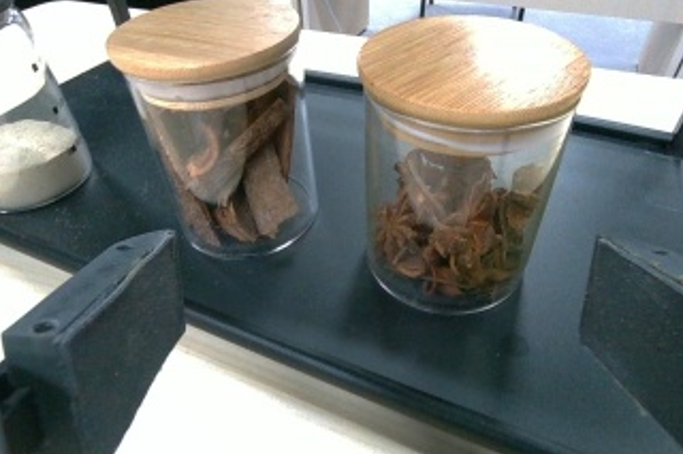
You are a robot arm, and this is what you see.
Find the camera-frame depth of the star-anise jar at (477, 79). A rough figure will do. about 13 centimeters
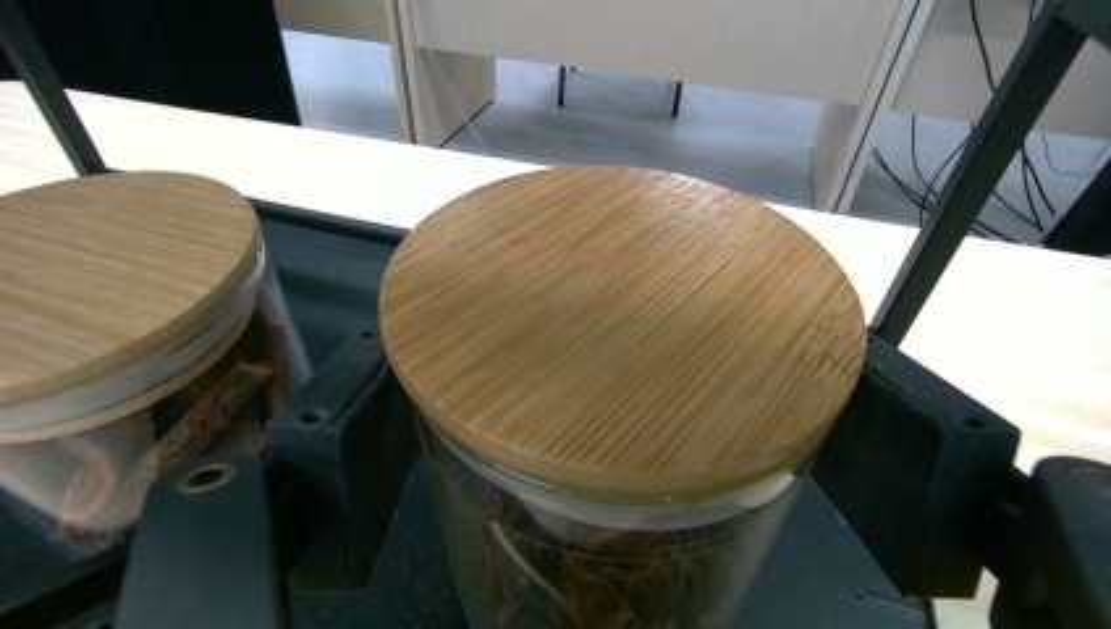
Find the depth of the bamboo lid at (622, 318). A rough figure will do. about 6 centimeters
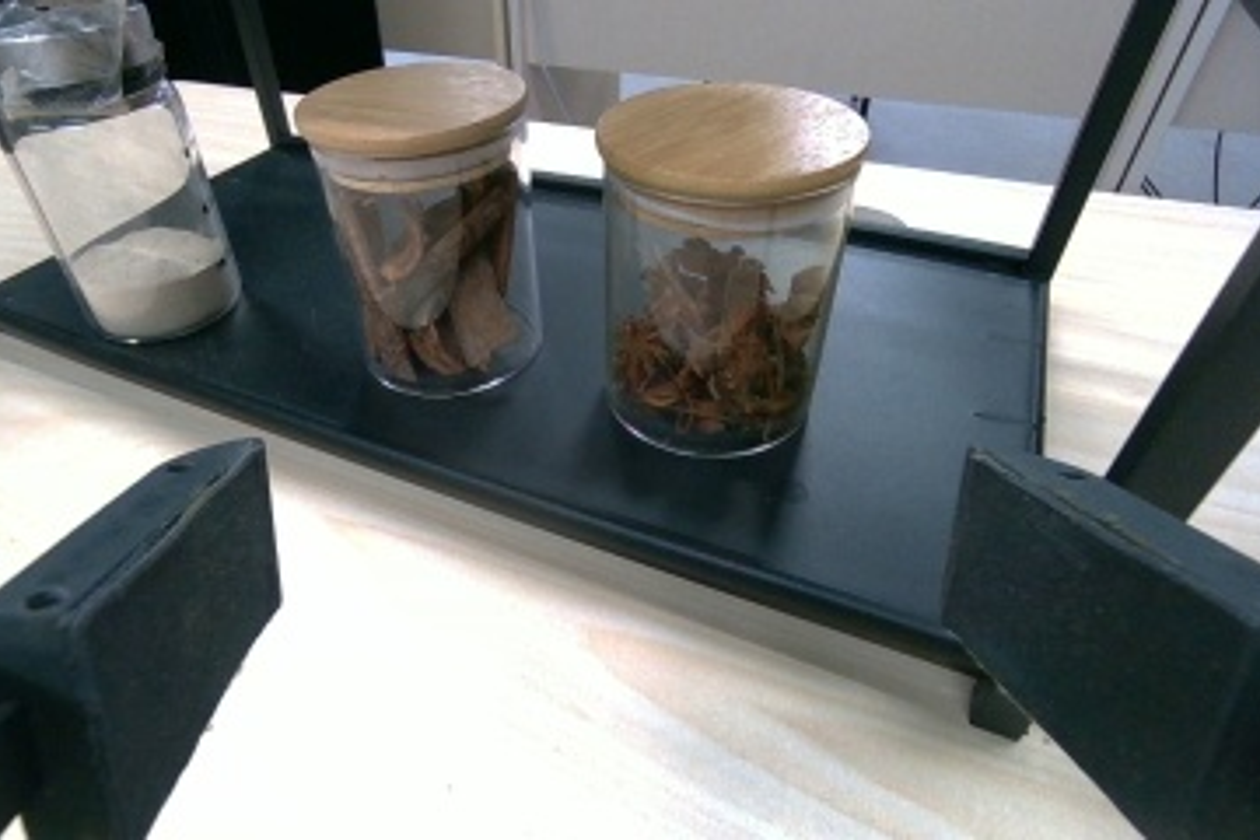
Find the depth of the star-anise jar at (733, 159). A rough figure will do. about 18 centimeters
